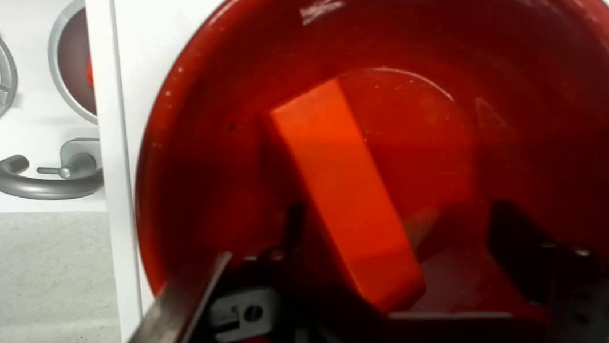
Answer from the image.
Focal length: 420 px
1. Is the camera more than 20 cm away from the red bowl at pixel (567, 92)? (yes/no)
no
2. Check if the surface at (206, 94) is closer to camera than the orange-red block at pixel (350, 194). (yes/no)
yes
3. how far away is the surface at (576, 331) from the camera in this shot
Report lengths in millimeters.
81 mm
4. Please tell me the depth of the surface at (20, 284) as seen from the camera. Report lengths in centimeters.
107.6 cm
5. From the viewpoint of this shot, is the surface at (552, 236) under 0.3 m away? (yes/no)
yes
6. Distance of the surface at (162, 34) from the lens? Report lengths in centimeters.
16.1 cm
